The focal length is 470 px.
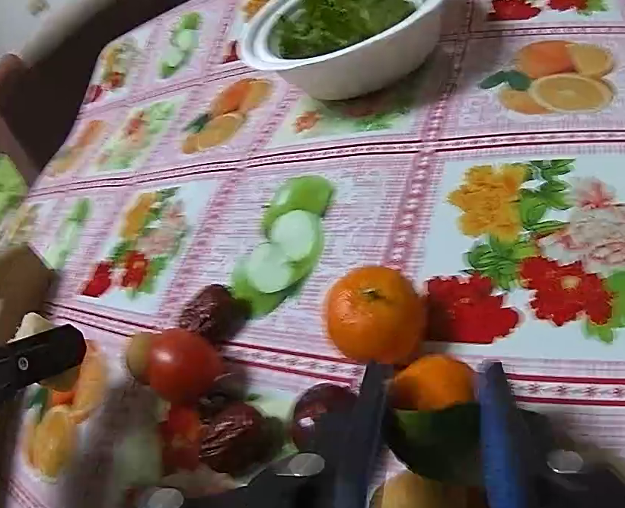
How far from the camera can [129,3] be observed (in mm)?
1418

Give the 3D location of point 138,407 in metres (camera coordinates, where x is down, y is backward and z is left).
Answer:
(0.073, -0.211, 0.089)

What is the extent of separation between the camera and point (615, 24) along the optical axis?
0.23 metres

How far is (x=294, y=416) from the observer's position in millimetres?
148

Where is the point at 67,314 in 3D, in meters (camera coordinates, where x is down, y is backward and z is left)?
(0.040, -0.294, 0.174)

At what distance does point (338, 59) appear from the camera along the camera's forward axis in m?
0.24

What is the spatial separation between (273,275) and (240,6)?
0.34m

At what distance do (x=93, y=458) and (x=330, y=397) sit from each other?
146 mm

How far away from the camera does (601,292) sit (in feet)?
0.46

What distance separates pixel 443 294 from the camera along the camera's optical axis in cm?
17.4

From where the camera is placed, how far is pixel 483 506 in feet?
0.39

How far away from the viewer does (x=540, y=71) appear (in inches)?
9.08

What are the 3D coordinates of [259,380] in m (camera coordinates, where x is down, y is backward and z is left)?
(0.051, -0.189, 0.023)

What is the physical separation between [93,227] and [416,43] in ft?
0.90

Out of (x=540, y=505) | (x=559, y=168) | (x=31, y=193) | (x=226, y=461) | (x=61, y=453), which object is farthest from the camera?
(x=31, y=193)

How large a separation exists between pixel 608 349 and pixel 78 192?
435 mm

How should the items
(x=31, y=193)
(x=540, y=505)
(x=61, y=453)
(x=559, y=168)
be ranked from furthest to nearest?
(x=31, y=193) > (x=61, y=453) > (x=559, y=168) > (x=540, y=505)

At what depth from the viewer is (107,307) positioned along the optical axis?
0.898 feet

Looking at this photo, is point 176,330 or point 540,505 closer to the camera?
point 540,505

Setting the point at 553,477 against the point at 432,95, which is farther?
the point at 432,95

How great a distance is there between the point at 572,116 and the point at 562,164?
0.04 metres

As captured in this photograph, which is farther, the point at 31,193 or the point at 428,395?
the point at 31,193

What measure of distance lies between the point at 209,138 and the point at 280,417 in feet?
0.77
